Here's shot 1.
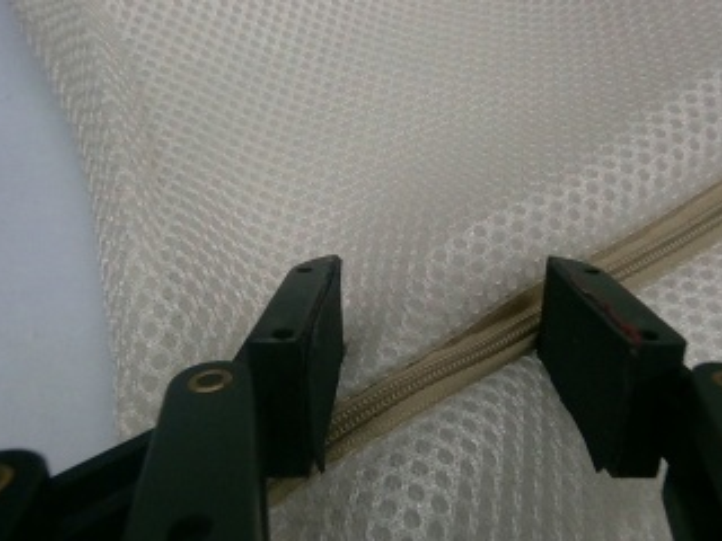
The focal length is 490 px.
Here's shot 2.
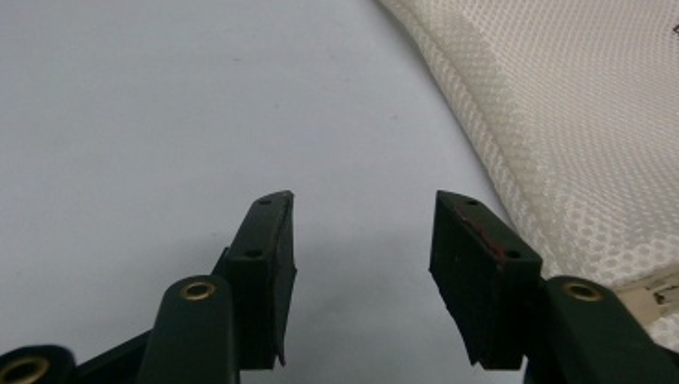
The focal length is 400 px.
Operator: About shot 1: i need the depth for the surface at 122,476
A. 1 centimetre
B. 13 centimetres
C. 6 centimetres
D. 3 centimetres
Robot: C
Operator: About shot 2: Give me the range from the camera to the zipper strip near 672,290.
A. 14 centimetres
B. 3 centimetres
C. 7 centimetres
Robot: A
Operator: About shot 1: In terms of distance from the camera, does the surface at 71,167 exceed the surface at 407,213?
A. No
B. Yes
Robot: B
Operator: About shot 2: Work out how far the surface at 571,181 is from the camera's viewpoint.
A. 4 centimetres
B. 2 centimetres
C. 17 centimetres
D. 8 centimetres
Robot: C
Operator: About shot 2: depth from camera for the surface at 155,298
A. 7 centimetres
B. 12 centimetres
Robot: B
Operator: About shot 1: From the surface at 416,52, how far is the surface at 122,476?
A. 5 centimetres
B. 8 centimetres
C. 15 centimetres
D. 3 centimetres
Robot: C
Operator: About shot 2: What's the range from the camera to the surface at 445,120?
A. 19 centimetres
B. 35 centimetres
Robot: A
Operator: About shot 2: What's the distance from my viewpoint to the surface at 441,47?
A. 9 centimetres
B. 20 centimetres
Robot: B
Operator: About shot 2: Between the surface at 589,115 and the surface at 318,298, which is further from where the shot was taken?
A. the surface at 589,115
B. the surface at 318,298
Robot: A
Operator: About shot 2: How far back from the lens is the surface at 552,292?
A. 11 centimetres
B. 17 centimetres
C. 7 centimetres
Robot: C
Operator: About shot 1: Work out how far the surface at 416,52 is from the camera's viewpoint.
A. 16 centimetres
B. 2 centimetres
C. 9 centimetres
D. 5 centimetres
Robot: A
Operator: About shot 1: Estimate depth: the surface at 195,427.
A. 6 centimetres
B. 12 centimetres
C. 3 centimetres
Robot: A
